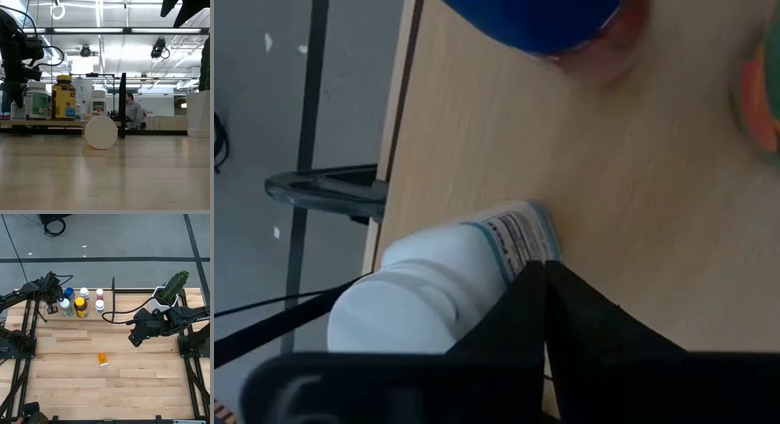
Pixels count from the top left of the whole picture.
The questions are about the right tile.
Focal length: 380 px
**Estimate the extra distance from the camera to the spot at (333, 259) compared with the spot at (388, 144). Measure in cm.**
126.5 centimetres

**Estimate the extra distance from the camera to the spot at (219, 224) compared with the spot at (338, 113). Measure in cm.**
37.8 centimetres

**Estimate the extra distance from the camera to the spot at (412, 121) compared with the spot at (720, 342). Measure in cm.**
3.4 centimetres

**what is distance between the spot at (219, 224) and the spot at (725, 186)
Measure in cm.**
205.1 centimetres

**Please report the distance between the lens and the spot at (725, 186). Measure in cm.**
12.4 centimetres

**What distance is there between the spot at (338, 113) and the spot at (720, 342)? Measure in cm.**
141.0 centimetres

